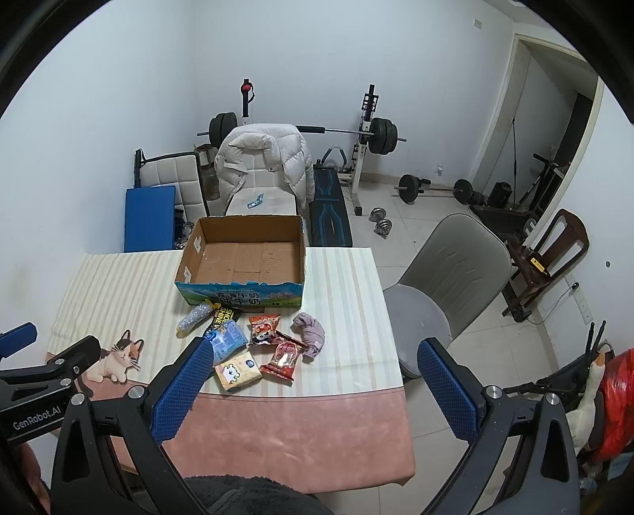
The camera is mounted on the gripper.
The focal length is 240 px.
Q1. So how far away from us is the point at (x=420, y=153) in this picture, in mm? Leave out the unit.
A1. 2151

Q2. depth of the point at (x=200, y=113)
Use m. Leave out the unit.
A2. 1.692

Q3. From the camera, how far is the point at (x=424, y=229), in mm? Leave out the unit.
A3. 2025

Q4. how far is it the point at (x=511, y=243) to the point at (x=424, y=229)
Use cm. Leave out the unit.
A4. 84.0

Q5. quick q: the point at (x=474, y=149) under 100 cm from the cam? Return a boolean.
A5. false

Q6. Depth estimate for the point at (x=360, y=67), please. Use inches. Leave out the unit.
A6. 59.0

